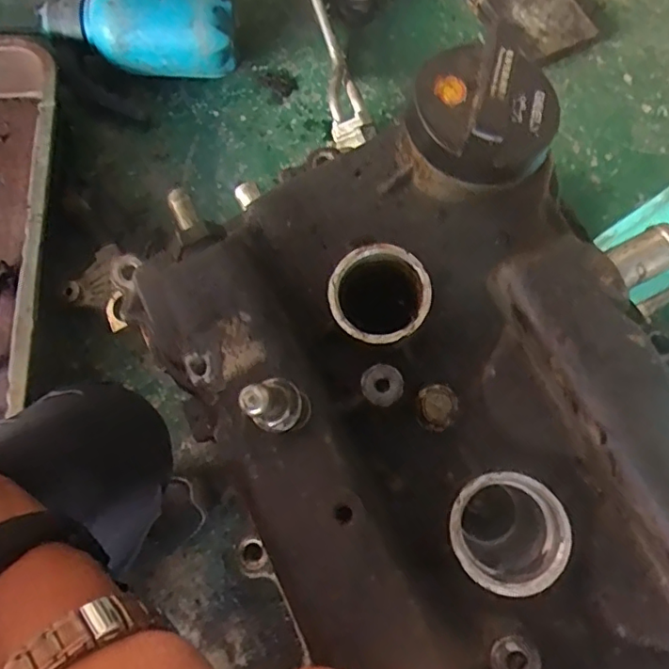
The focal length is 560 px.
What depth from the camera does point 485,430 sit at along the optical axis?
200 millimetres

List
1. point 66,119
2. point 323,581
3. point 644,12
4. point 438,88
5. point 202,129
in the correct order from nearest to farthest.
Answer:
1. point 323,581
2. point 438,88
3. point 66,119
4. point 202,129
5. point 644,12

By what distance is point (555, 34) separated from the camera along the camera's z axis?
0.893 meters

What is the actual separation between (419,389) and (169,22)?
0.749m

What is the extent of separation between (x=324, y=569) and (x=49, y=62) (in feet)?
2.551

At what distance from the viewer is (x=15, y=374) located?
0.654 meters

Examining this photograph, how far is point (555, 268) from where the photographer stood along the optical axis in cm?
18.5

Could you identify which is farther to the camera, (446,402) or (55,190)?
(55,190)

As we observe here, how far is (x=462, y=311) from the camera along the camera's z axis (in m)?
0.210

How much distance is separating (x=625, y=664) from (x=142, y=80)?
2.887ft

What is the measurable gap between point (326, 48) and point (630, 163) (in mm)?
518

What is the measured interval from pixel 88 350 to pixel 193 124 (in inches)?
14.90

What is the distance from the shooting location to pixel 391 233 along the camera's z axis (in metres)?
0.224

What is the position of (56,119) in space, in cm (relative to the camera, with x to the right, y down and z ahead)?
(-37.3, -29.0, 73.4)

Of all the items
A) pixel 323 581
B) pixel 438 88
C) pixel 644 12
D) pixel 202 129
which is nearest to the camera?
pixel 323 581

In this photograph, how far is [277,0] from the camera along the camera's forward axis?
932 millimetres

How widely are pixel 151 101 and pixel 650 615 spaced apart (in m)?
0.866

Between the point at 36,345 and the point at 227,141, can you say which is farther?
the point at 227,141

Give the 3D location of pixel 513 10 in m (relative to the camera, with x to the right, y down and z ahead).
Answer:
(0.294, -0.532, 0.905)

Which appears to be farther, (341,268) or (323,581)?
(341,268)

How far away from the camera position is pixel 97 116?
78.5 centimetres

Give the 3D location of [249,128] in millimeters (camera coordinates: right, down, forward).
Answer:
(-132, -322, 858)

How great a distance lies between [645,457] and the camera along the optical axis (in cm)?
17.0
